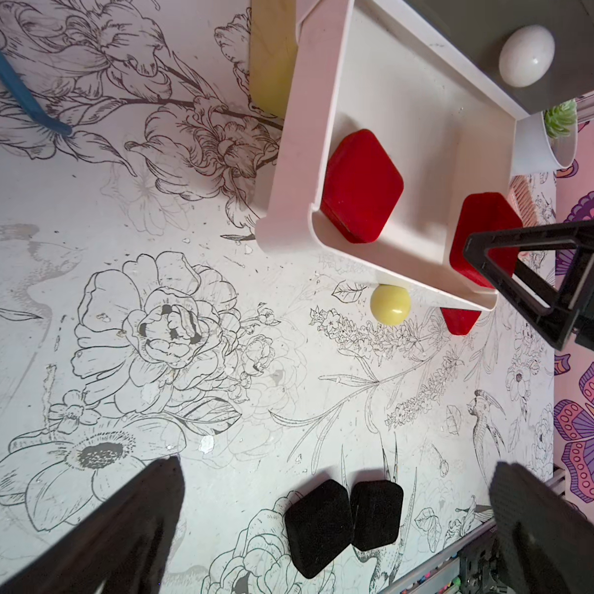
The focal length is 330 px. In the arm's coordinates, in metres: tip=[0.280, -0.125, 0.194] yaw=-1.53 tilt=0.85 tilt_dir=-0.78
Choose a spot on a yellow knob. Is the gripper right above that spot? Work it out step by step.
Yellow knob: pixel (389, 298)
Going straight down, the gripper lands at: (172, 382)
Offset right in the picture ≈ 0.111 m
Offset up in the picture ≈ 0.056 m
Picture right, in the arm's axes = (cos(yaw), sin(yaw)) = (cos(-1.53), sin(-1.53)) = (0.041, -0.999)
Picture up, in the arm's axes = (-sin(yaw), cos(yaw)) = (0.999, 0.041)
Move = offset right * picture right + offset up * picture up = 0.111 * (0.041, -0.999) + 0.056 * (0.999, 0.041) = (0.060, -0.109) m
Goal = tip + move = (0.280, -0.125) + (0.060, -0.109) = (0.340, -0.234) m
Distance to move = sqrt(0.060^2 + (-0.109)^2) = 0.124 m
Lined up (within 0.02 m)? 0.124 >= 0.02, so no
